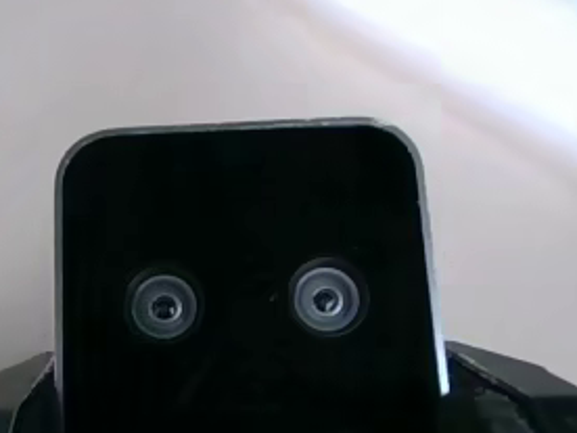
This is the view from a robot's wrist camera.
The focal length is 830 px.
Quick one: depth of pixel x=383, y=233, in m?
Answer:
0.097
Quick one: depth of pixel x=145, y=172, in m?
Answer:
0.096
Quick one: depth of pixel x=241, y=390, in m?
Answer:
0.091
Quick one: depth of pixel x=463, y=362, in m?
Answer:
0.093
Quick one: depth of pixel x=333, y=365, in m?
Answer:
0.092
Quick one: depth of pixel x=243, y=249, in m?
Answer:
0.095
